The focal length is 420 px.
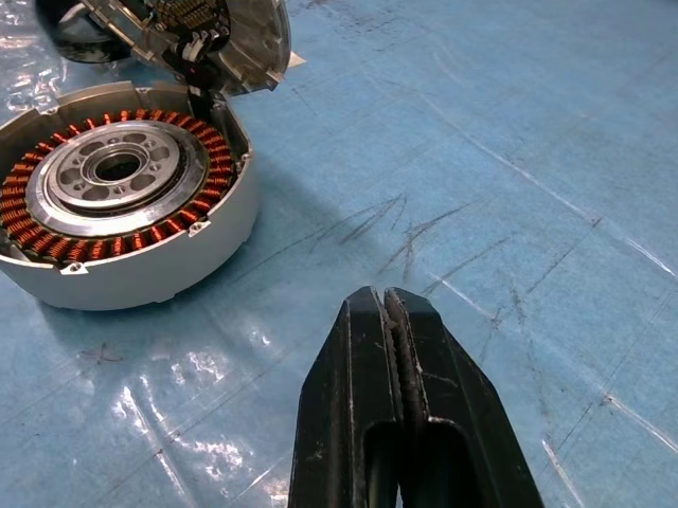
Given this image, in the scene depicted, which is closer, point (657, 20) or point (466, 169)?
point (466, 169)

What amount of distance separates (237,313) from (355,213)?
0.204 ft

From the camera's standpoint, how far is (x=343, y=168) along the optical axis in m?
0.187

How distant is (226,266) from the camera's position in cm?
15.4

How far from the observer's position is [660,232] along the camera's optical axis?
16.2 cm

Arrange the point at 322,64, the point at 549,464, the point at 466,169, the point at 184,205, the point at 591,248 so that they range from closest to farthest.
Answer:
the point at 549,464 → the point at 184,205 → the point at 591,248 → the point at 466,169 → the point at 322,64

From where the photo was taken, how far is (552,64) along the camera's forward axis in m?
0.238

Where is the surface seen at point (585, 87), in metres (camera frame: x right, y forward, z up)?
(0.137, 0.224, 0.092)

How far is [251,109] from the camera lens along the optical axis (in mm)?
211

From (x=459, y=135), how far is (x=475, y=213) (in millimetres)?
51

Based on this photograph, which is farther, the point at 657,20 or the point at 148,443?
the point at 657,20

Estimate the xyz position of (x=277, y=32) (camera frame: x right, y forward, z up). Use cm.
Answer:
(-1.5, 11.7, 6.3)

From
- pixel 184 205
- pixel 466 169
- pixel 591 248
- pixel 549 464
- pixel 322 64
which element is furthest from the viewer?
pixel 322 64

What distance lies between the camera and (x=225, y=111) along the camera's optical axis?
0.518ft

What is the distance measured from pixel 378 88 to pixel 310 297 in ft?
0.446

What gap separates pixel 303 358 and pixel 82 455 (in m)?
0.066

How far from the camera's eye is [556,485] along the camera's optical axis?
112 millimetres

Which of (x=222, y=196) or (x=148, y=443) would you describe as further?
(x=222, y=196)

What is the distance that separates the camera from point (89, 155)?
14.4cm

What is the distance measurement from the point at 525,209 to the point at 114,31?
6.79 inches

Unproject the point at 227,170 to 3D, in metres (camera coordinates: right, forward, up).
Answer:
(-0.037, 0.147, 0.030)

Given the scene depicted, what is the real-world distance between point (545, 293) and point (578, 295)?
12mm

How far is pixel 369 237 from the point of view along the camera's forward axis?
0.533 feet
